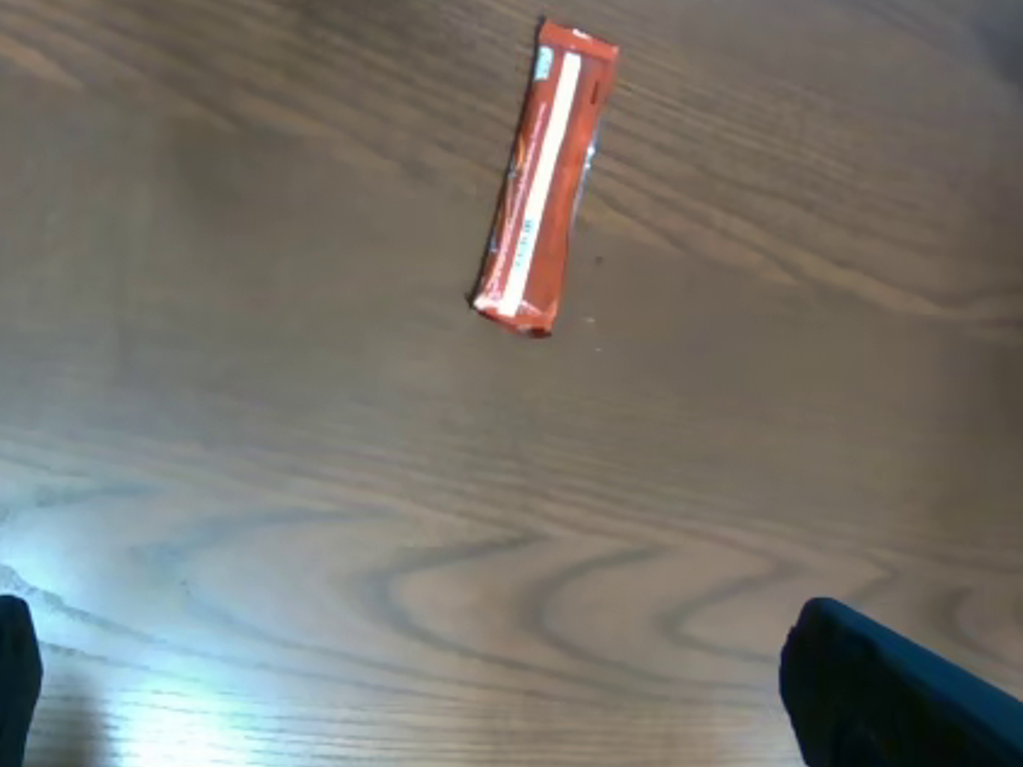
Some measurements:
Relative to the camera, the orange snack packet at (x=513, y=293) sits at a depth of 44.1cm.
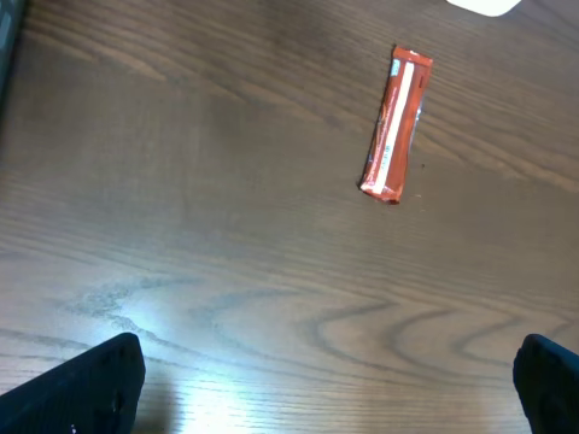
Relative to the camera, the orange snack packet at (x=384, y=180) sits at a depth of 44.2cm.
